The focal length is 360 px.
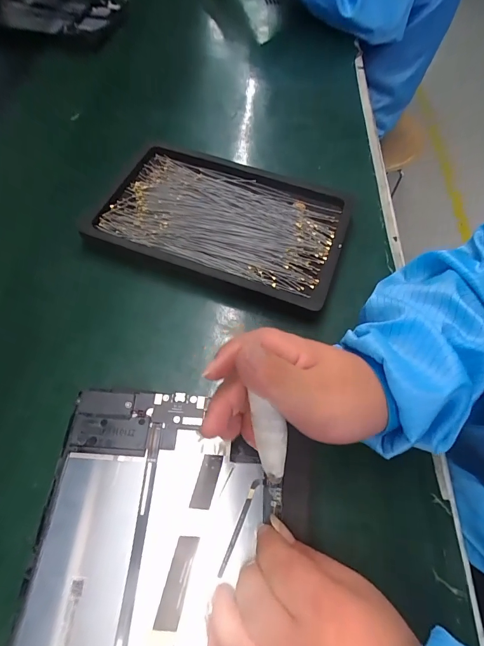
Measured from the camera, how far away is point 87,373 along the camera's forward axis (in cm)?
30.2

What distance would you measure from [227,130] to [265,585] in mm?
497

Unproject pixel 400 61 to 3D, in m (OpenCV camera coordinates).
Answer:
(0.313, -0.515, 0.706)

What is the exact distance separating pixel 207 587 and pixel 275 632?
0.055 m

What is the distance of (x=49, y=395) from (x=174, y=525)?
0.150 metres

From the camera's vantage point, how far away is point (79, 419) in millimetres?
252

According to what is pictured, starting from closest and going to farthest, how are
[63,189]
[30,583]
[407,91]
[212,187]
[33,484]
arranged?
[30,583]
[33,484]
[212,187]
[63,189]
[407,91]

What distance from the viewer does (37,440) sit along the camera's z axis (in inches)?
10.73

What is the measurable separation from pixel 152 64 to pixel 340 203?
1.890ft

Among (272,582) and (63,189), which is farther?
(63,189)

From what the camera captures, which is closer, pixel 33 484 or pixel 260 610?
pixel 260 610

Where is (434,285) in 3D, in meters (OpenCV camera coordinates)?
(0.133, -0.026, 0.248)

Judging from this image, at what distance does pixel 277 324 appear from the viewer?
335 millimetres

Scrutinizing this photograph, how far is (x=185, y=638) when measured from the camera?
19.8 cm

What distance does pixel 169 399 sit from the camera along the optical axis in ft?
0.855

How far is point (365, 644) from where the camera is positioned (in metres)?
0.158

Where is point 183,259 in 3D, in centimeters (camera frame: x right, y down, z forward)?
(-5.4, -5.9, 33.5)

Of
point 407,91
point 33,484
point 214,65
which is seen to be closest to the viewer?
point 33,484

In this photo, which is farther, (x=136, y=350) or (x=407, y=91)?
(x=407, y=91)

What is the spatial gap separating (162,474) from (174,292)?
6.09 inches

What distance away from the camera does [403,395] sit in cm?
19.1

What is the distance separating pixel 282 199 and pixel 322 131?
181mm

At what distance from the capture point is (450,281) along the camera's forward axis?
9.60 inches
